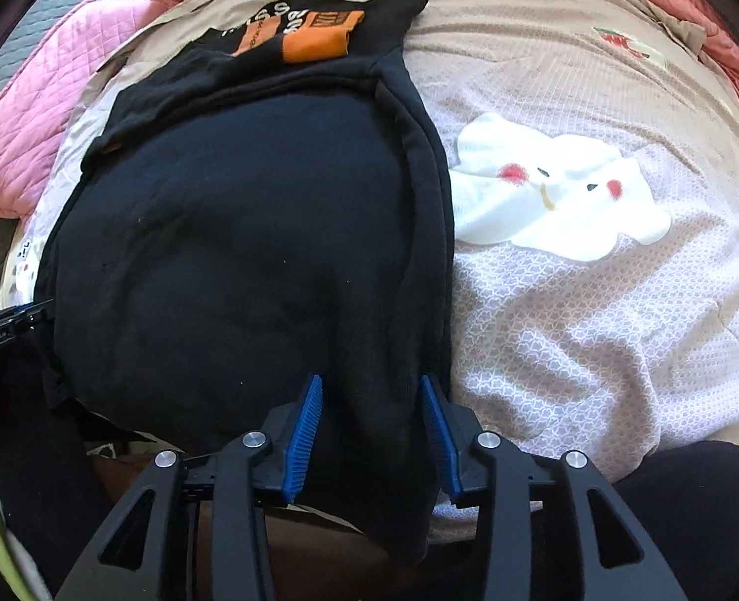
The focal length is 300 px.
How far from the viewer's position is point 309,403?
3.84 inches

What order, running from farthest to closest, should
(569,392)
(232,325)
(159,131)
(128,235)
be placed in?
1. (159,131)
2. (128,235)
3. (232,325)
4. (569,392)

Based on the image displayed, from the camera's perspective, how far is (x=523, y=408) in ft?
0.34

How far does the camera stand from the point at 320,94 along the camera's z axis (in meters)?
0.16

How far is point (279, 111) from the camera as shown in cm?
15.9

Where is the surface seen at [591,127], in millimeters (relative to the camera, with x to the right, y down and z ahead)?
(141, -112, 131)

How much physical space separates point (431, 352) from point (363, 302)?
32mm

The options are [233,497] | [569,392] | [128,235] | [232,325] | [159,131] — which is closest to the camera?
[233,497]

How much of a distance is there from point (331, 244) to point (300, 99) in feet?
0.38

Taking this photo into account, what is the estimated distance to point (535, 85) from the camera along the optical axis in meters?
0.15

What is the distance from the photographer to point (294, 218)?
0.434 ft

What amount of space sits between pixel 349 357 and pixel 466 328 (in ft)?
0.15

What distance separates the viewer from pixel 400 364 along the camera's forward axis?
0.11 meters

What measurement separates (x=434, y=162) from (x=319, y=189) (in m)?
0.06

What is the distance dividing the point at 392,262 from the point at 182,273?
111 mm

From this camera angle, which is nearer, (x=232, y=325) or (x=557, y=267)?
(x=557, y=267)

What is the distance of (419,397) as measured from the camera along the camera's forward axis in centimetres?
10.8

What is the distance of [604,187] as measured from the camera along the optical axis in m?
0.11

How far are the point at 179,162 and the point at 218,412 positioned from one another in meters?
0.17

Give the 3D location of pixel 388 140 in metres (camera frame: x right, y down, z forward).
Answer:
(0.009, -0.081, 0.138)

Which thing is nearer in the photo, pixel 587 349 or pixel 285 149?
pixel 587 349

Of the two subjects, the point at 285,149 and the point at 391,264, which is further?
the point at 285,149

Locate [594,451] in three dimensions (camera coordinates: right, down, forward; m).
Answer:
(0.096, 0.064, 0.090)
